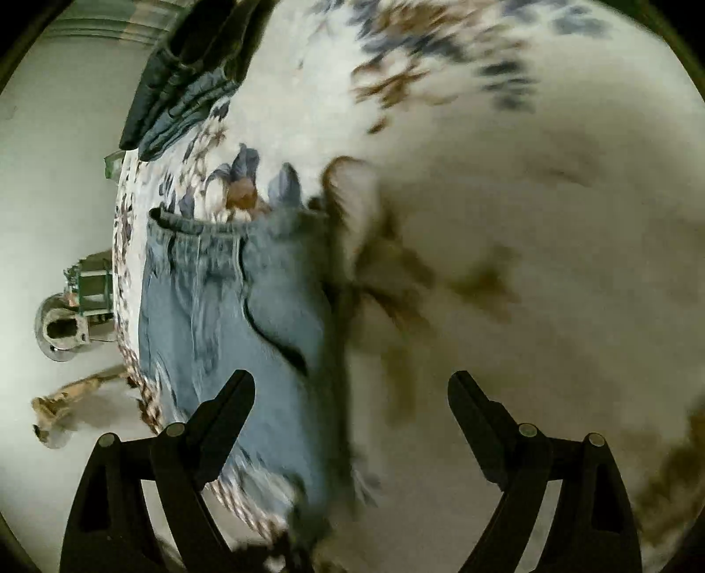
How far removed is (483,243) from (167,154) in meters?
0.428

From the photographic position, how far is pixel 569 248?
0.096 meters

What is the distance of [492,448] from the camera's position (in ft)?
0.208

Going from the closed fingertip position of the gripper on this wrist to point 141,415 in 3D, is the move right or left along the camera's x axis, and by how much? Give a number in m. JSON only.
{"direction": "left", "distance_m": 1.779}

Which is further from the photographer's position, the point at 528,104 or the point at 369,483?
the point at 369,483

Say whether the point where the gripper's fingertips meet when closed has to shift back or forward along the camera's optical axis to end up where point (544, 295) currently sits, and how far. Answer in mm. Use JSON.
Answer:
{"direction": "back", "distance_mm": 23}

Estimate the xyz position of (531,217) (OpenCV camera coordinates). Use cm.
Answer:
(8.7, -3.9, 10.6)

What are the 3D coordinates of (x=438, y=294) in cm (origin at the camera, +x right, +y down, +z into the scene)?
(4.6, -0.2, 13.8)

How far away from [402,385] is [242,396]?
97 mm

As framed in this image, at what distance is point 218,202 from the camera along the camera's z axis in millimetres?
236

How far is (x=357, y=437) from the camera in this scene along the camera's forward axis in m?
0.175

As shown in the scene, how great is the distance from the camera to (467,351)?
131 mm

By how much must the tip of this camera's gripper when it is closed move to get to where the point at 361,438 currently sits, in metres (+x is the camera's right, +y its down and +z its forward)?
(0.007, 0.061, 0.044)

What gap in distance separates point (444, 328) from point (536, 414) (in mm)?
73

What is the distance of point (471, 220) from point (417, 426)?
4.82 inches

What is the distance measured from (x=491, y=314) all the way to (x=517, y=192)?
0.063 meters

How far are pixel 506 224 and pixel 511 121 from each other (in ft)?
0.191

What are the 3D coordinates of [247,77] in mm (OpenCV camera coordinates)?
(-110, -236, 200)

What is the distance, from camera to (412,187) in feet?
0.455

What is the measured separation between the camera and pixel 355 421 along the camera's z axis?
0.174 metres

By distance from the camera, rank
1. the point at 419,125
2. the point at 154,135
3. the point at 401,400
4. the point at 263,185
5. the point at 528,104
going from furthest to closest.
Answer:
the point at 154,135 > the point at 263,185 > the point at 401,400 > the point at 419,125 > the point at 528,104

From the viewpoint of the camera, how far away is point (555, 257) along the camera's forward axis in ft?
0.331

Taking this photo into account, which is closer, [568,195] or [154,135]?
[568,195]

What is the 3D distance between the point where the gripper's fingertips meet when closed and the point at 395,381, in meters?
0.039

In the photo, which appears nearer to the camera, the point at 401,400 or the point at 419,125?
the point at 419,125

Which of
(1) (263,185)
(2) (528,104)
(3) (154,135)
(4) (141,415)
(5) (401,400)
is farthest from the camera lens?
(4) (141,415)

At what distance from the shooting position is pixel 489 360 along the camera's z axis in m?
0.125
